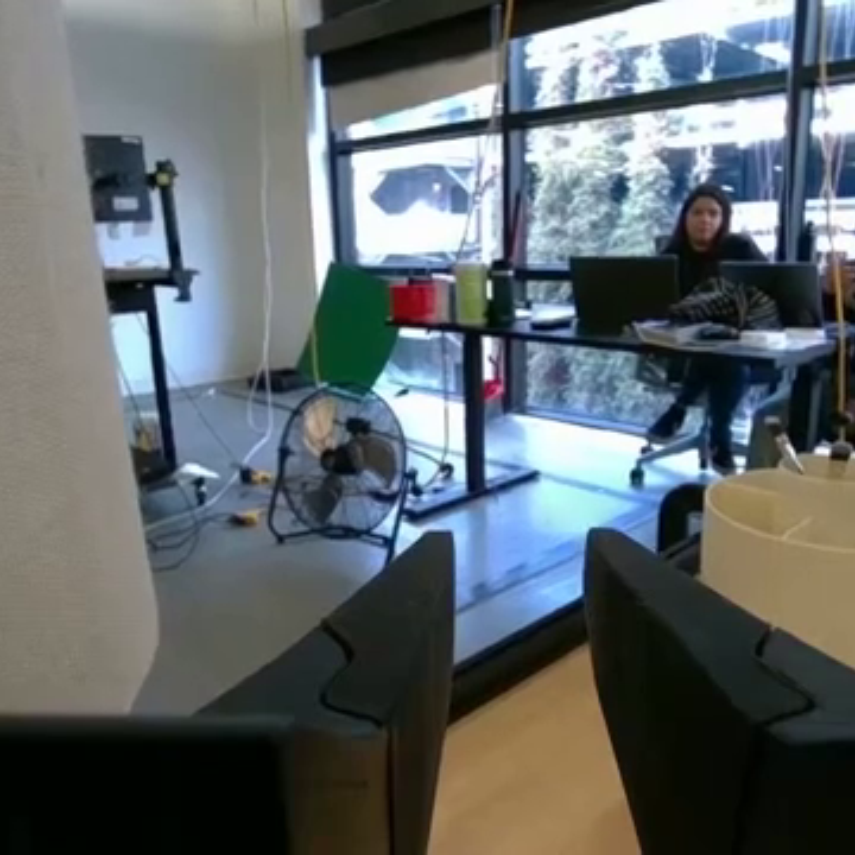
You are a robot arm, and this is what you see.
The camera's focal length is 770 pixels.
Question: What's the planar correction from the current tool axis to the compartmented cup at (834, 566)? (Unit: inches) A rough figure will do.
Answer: 8 right, 6 down

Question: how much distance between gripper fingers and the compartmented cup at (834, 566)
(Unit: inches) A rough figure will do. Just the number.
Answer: 15

